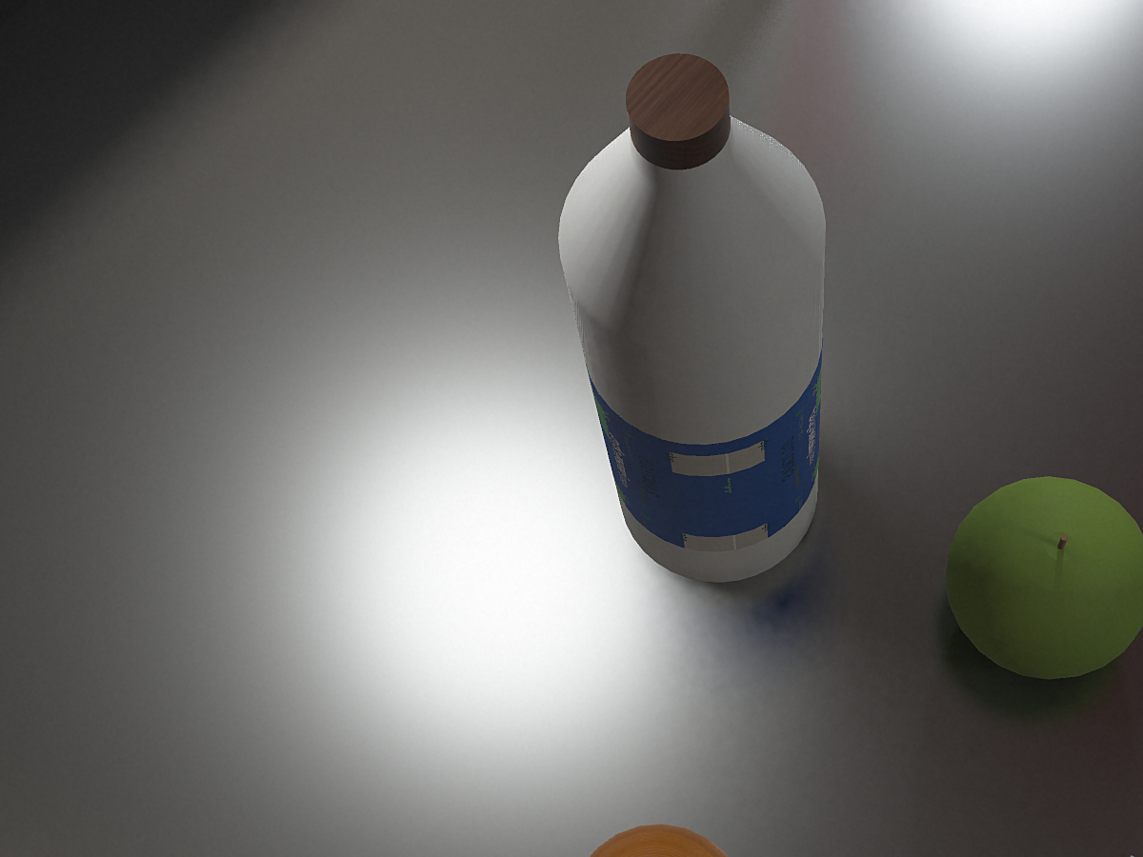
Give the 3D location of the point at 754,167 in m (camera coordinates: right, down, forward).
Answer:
(0.056, -0.080, 0.562)

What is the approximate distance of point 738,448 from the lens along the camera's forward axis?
0.664 meters

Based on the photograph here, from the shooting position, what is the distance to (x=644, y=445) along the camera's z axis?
2.207 ft

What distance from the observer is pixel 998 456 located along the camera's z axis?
80.6 centimetres

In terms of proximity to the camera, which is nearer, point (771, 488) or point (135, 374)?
point (771, 488)

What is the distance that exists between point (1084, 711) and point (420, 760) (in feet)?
0.914

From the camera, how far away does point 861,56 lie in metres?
0.896

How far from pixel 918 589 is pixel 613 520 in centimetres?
13.6

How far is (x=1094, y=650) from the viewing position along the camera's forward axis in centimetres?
71.4

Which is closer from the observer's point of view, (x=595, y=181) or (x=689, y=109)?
(x=689, y=109)

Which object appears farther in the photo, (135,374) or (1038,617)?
(135,374)

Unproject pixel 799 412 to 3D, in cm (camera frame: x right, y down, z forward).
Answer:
(8.4, -0.6, 67.1)

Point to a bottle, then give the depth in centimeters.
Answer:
[701,324], 57.9 centimeters

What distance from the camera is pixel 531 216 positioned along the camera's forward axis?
2.890 feet

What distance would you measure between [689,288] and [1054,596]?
0.228 m

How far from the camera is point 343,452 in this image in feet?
2.764

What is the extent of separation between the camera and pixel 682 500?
711 millimetres

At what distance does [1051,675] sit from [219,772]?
351 mm
